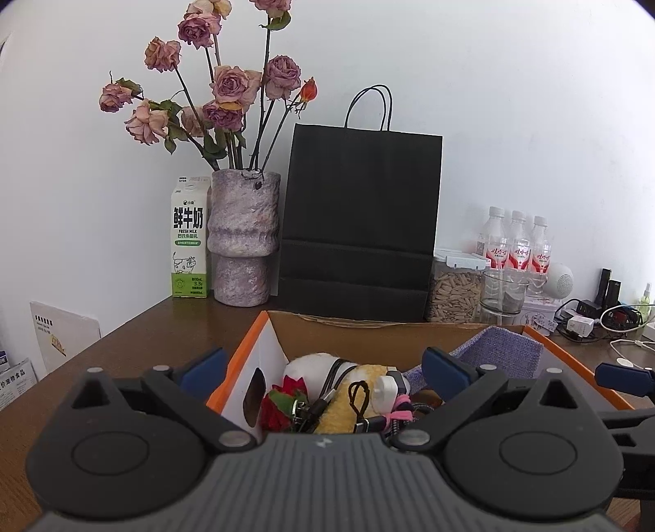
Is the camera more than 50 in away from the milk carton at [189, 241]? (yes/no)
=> no
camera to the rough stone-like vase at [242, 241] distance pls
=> Close to 19.8 in.
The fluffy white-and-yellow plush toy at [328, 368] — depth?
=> Somewhere near 10.4 in.
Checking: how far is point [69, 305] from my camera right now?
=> It's 27.9 in away.
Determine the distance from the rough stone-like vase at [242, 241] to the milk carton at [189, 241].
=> 4.8 in or so.
